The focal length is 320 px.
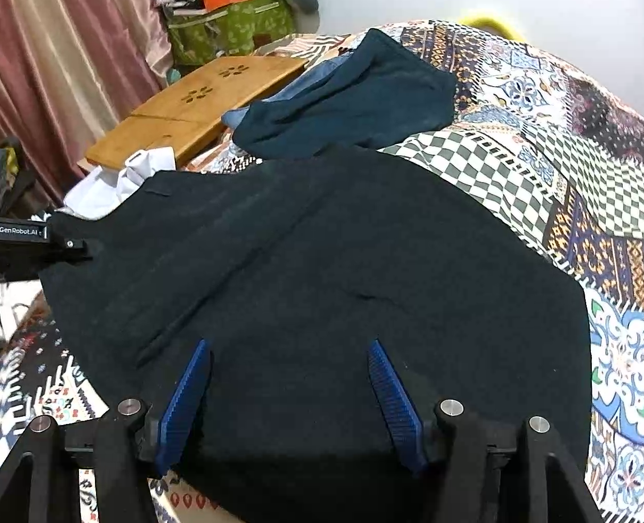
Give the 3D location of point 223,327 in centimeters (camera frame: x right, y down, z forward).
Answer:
(-4.5, 3.0, 13.9)

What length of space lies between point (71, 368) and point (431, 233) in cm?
21.8

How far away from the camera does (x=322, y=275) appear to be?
0.532ft

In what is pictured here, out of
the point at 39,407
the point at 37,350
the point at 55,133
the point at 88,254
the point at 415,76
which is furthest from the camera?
the point at 55,133

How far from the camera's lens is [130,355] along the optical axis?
128 millimetres

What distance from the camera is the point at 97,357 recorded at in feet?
0.414

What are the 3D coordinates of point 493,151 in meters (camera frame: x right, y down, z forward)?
(0.179, -0.112, 0.284)

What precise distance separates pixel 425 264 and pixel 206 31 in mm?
1625

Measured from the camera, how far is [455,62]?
50.9 centimetres

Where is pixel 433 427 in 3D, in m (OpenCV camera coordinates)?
(0.029, 0.041, 0.070)

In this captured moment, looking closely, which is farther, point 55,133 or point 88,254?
point 55,133

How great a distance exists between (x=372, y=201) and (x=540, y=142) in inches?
10.79

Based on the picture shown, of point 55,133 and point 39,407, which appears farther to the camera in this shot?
point 55,133

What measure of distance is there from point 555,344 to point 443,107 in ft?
1.342

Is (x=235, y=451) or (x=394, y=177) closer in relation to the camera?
(x=235, y=451)

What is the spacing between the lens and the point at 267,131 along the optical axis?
0.408 m

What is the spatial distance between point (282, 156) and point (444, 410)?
0.365 meters

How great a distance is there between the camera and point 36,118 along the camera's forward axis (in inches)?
35.18

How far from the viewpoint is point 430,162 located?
0.913 feet

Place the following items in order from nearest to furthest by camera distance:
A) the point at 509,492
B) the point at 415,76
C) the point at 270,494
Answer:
1. the point at 509,492
2. the point at 270,494
3. the point at 415,76

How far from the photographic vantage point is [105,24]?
94.8 centimetres

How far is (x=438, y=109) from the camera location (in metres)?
0.422

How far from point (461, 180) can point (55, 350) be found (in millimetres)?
341
